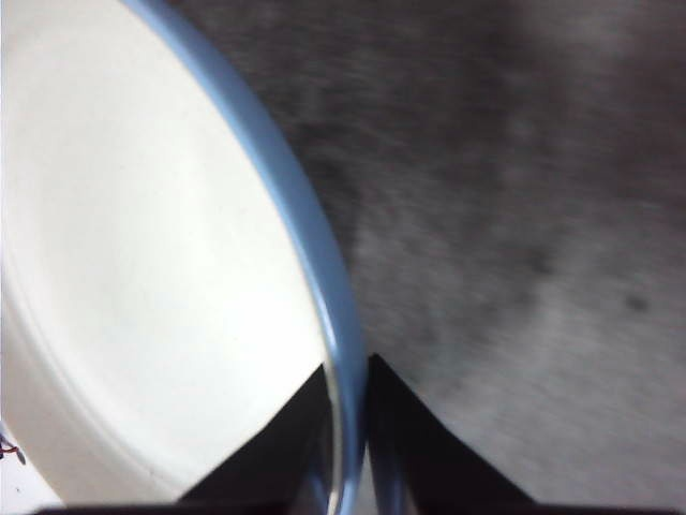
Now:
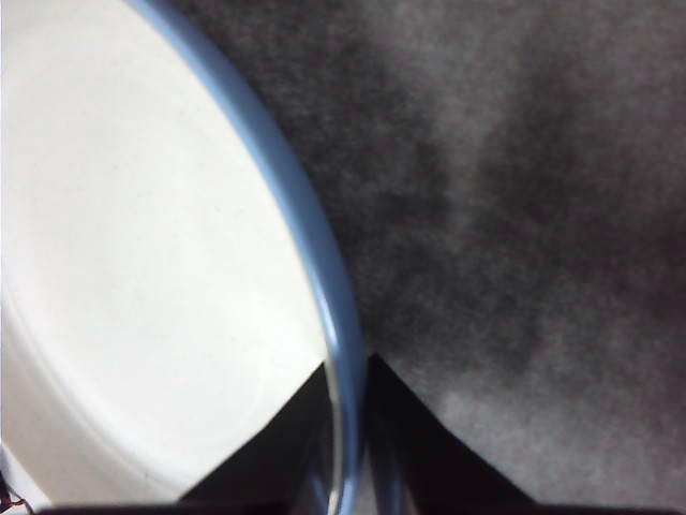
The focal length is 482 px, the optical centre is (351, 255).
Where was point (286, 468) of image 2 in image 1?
on the gripper
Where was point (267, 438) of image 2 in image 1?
on the gripper
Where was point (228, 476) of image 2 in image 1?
on the gripper
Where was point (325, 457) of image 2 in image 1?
on the gripper
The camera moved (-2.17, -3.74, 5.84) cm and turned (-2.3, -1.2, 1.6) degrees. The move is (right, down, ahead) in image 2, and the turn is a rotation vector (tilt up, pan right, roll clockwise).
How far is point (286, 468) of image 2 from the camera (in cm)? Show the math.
Same point in image 1: it moves with the camera, so can't triangulate
Estimated depth: about 7.4 cm
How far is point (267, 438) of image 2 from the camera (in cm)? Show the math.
Same point in image 1: it moves with the camera, so can't triangulate
Estimated depth: about 8.3 cm
